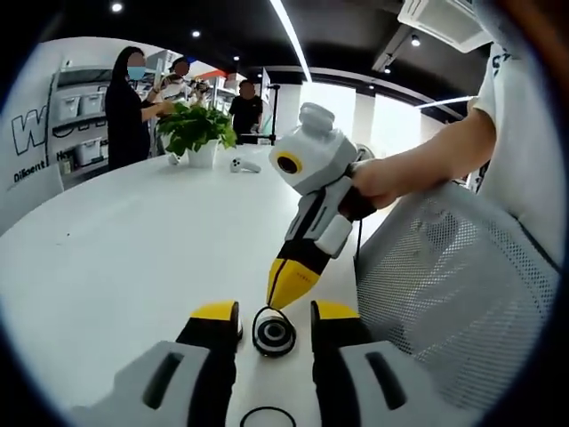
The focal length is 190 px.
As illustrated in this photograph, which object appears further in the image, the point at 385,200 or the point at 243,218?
the point at 243,218

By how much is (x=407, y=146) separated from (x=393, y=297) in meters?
6.149

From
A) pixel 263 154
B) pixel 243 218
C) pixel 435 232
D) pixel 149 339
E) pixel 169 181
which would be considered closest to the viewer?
pixel 149 339

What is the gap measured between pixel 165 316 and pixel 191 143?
0.713 m

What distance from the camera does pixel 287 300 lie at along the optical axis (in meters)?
0.148

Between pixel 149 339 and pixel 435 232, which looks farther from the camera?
pixel 435 232

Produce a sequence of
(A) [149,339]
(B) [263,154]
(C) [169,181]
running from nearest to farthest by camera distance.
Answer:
(A) [149,339], (C) [169,181], (B) [263,154]

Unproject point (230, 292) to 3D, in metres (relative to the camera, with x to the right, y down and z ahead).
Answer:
(-0.061, 0.092, 0.212)

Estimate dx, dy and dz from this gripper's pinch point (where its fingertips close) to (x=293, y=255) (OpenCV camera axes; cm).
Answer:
(0.8, -2.5, 4.4)

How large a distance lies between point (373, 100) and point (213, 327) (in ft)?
20.554

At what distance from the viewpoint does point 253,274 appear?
0.245 meters

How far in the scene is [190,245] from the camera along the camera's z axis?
0.283 meters

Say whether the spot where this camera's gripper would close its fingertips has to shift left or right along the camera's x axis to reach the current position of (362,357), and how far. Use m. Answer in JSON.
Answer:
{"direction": "right", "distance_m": 0.027}

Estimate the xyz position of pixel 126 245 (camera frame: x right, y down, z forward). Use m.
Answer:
(-0.274, 0.049, 0.249)

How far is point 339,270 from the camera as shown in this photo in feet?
0.874

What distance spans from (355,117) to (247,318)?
5.879 m

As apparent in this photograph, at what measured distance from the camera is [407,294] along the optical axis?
0.180m

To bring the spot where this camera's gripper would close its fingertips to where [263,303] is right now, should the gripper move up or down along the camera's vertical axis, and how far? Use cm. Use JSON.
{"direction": "down", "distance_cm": 4.2}

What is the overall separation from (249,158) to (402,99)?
585.7 cm

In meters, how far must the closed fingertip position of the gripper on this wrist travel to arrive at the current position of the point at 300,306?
0.102

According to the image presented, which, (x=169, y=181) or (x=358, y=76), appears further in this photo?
(x=358, y=76)

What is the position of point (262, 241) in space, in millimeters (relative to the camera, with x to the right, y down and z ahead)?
(-31, 41, 319)

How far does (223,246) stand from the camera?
0.292 meters

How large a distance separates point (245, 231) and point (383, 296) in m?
0.255

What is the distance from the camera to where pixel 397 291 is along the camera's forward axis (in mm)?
196

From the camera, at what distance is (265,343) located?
0.140 meters

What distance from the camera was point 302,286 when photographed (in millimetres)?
146
